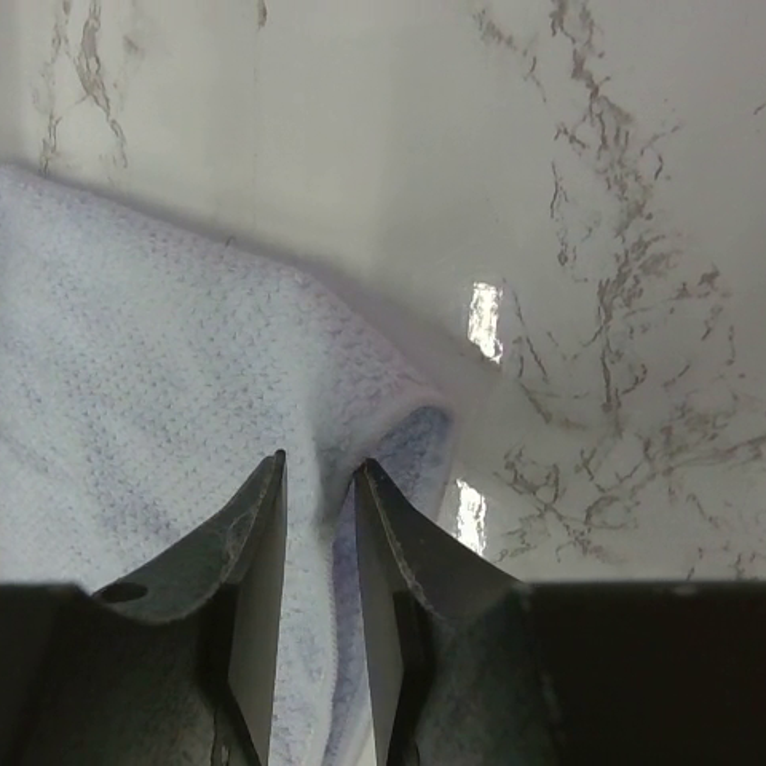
In image terms, is the towel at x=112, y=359 left of the end effector? Reply YES or NO.
Answer:
YES
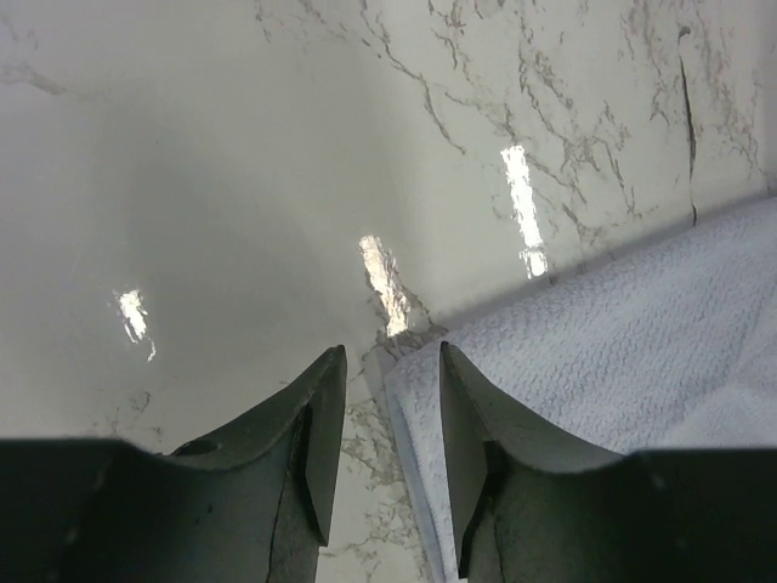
In image terms, is the towel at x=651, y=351 left of the end effector? Reply YES or NO.
Answer:
NO
